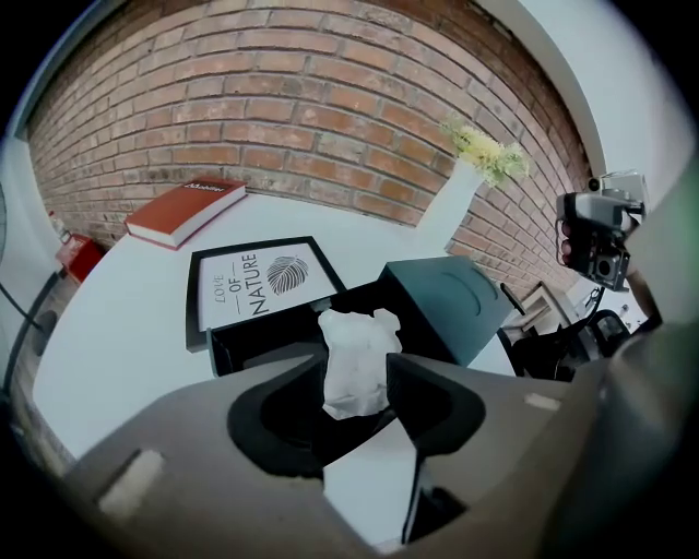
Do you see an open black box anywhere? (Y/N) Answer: Y
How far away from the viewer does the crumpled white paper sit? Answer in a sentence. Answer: Measured from the camera, the crumpled white paper is 15.7 centimeters away.
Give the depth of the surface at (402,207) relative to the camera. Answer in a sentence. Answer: The photo places the surface at (402,207) at a depth of 46.4 centimeters.
